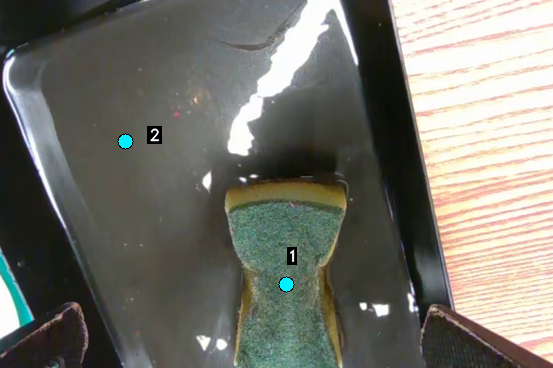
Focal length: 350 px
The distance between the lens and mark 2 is 0.181m.
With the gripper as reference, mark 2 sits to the left.
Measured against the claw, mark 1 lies right.
